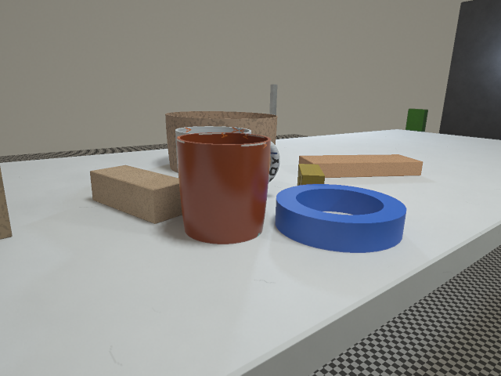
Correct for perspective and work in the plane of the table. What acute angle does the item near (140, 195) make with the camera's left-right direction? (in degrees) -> about 38 deg
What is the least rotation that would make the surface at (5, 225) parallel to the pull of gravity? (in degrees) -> about 0 deg
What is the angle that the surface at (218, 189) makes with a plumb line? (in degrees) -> about 2 deg
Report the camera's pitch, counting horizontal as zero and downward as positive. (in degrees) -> about 16 deg
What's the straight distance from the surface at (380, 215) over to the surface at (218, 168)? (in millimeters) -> about 133 mm
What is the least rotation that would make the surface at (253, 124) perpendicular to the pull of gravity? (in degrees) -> about 89 deg
